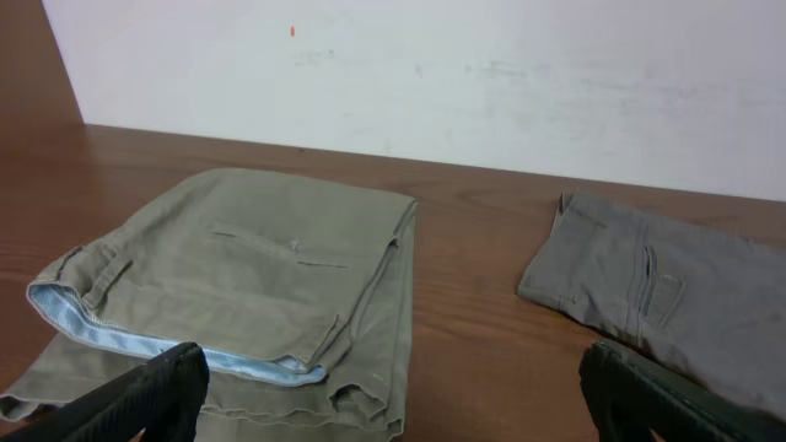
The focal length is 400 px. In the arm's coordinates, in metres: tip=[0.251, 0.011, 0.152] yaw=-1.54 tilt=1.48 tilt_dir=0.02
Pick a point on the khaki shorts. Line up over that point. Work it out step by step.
Khaki shorts: pixel (399, 419)
Going straight down, the gripper lands: below the image
Error right in the image ≈ 0.019 m
Error up in the image ≈ 0.084 m
Image right, in the arm's axes = (cos(yaw), sin(yaw)) = (cos(-1.54), sin(-1.54)) = (0.031, -1.000)
Image up, in the arm's axes = (-sin(yaw), cos(yaw)) = (1.000, 0.031)
Move = error right × image right + error up × image up = 0.019 × (0.031, -1.000) + 0.084 × (1.000, 0.031) = (0.085, -0.016) m
New position = tip + move = (0.251, 0.011) + (0.085, -0.016) = (0.336, -0.005) m
Distance to move = √(0.085² + (-0.016)²) = 0.086 m
Lined up before the move (within 0.02 m)? 0.086 ≥ 0.02, so no
